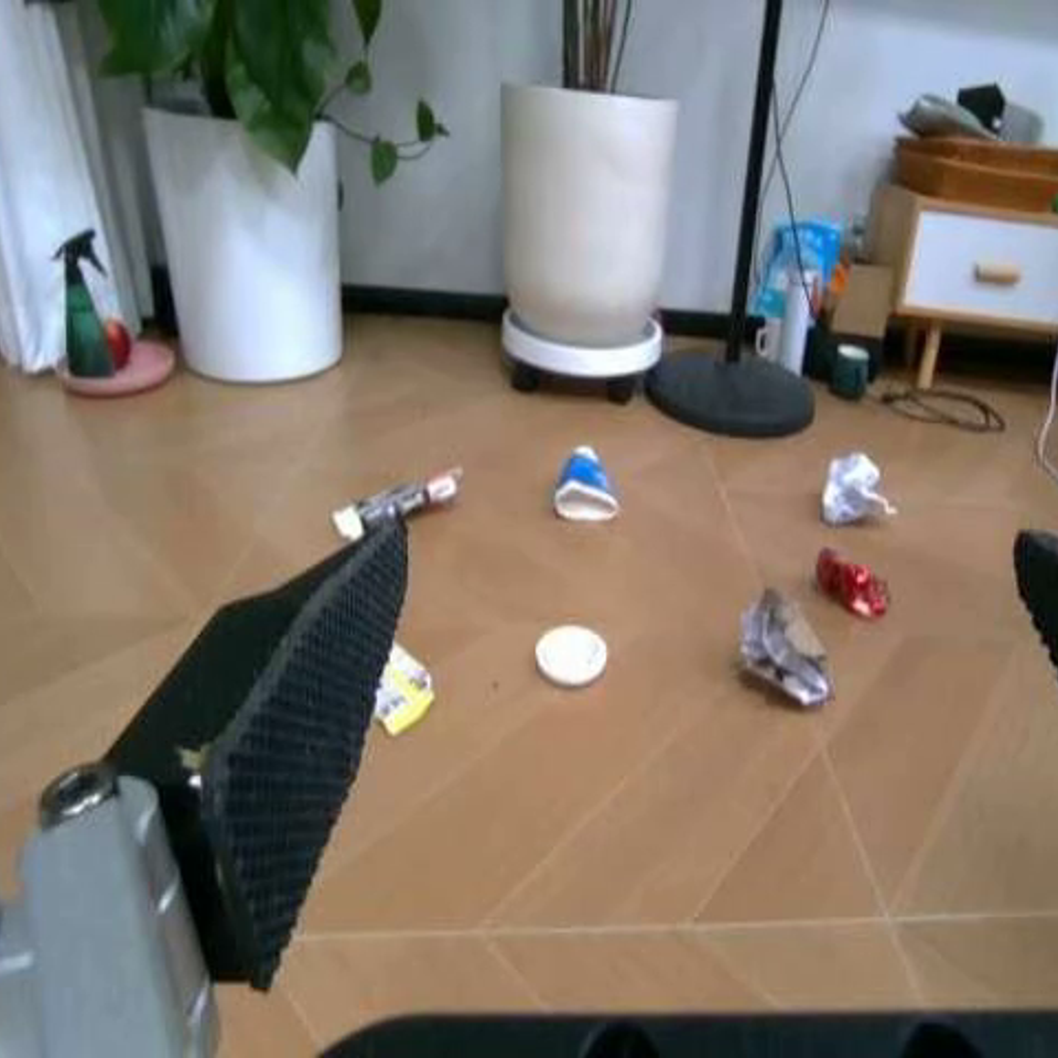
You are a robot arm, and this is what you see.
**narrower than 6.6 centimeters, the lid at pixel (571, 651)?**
No

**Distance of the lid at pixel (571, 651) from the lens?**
95.7 centimeters

